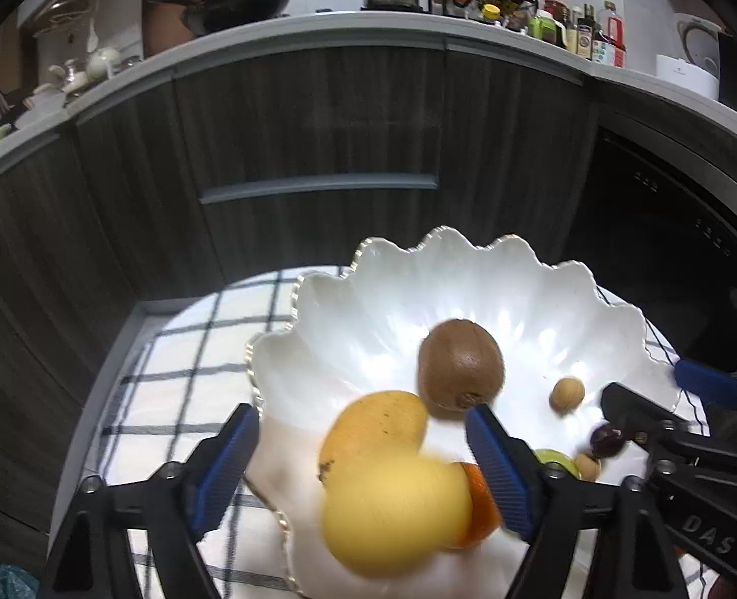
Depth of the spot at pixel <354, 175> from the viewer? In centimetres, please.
Around 69.0 cm
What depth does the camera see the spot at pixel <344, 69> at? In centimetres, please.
Around 51.8 cm
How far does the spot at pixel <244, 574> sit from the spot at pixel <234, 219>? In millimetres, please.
Around 769 mm
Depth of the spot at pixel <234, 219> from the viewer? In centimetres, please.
Around 73.6 cm
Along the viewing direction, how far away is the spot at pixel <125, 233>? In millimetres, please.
Around 708 mm
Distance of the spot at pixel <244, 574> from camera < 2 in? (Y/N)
N
